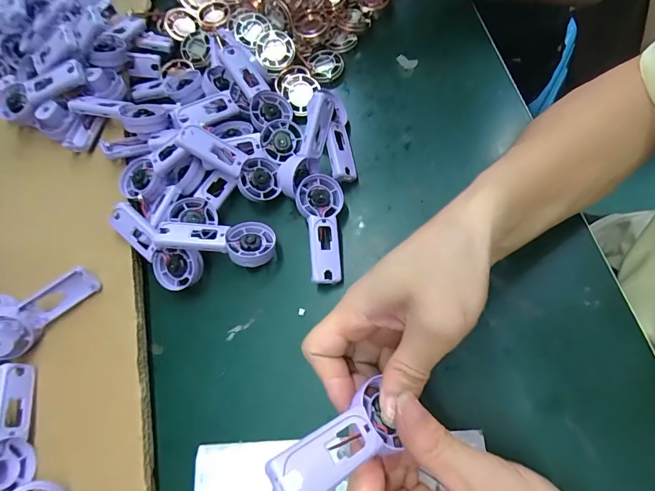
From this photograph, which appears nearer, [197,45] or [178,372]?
[178,372]

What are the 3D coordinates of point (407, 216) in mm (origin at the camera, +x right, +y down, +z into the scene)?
(71, -26, 337)

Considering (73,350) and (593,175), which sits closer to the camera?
(593,175)

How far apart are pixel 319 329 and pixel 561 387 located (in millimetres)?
184

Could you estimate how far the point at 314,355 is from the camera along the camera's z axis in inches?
8.74

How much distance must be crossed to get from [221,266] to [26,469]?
7.89 inches

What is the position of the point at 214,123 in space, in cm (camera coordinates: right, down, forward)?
(-10.7, -11.7, 39.0)

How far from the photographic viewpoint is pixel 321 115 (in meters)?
0.34

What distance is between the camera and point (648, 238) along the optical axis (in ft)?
1.04

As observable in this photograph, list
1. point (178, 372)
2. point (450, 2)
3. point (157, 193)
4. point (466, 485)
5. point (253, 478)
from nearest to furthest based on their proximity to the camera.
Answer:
1. point (466, 485)
2. point (253, 478)
3. point (178, 372)
4. point (157, 193)
5. point (450, 2)

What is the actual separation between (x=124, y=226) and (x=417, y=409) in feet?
0.94

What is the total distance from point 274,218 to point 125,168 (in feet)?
0.48

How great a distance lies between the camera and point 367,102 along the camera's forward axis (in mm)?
395

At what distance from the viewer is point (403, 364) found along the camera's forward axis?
0.670ft

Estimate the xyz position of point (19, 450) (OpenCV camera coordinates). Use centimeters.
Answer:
(-22.6, 15.2, 31.5)

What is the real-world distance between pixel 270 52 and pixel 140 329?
0.30 metres

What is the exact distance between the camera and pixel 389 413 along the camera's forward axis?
0.667 ft

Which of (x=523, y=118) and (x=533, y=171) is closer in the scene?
(x=533, y=171)

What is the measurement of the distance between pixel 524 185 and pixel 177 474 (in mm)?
323

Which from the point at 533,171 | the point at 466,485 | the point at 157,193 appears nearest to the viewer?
the point at 466,485

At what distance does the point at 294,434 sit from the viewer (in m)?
0.30

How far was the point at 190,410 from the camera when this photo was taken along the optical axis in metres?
0.32

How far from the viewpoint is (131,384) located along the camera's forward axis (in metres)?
0.32
